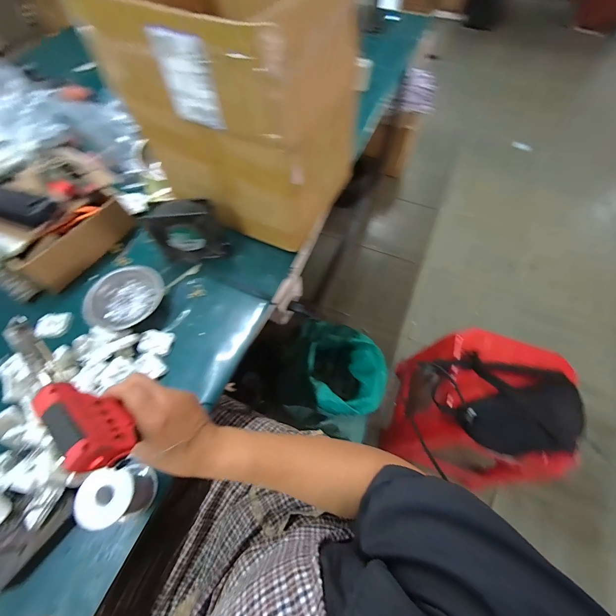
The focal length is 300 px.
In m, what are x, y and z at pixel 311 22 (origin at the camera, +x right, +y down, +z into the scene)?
(0.004, -0.331, 0.343)

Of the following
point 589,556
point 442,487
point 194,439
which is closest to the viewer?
point 442,487

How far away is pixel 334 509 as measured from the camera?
1.035 ft

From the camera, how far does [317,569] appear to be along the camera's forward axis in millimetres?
236

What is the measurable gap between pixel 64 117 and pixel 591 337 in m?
1.913

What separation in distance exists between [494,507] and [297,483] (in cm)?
100.5

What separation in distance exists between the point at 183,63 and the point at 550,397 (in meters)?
0.877

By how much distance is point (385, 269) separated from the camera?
4.915 feet

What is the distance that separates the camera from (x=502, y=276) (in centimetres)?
137.8

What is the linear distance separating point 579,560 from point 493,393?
0.859 metres

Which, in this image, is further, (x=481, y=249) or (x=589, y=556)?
(x=481, y=249)

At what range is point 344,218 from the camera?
5.251 ft

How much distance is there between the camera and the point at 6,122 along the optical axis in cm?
63.3

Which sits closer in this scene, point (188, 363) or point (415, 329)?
point (188, 363)

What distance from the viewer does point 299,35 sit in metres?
0.338

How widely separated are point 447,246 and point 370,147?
62.1 centimetres

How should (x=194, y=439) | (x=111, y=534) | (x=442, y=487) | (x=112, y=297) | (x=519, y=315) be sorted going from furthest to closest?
1. (x=519, y=315)
2. (x=112, y=297)
3. (x=111, y=534)
4. (x=194, y=439)
5. (x=442, y=487)

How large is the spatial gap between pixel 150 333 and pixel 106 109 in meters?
0.673

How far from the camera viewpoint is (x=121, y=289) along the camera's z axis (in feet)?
1.826

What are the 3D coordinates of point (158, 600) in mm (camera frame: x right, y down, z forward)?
(-218, 427, 432)

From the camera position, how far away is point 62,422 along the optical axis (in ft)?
0.814

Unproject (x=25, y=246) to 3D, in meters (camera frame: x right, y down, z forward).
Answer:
(-0.494, -0.108, 0.517)

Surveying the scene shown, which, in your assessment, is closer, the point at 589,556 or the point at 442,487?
the point at 442,487
